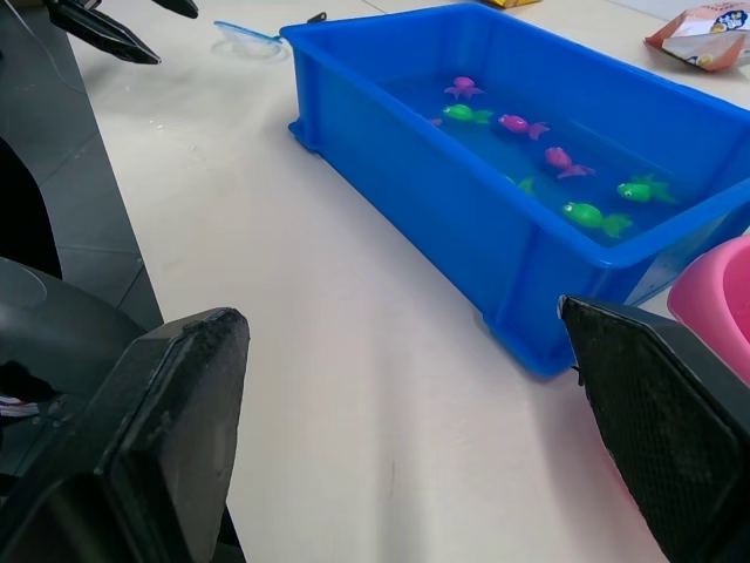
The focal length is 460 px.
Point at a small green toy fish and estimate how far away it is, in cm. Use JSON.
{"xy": [584, 214], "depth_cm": 29.4}
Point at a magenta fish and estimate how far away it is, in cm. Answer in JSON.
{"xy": [513, 123], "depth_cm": 37.3}
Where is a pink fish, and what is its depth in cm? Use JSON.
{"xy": [558, 158], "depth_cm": 33.8}
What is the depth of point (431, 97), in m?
0.405
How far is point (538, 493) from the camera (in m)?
0.195
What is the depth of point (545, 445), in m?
0.210
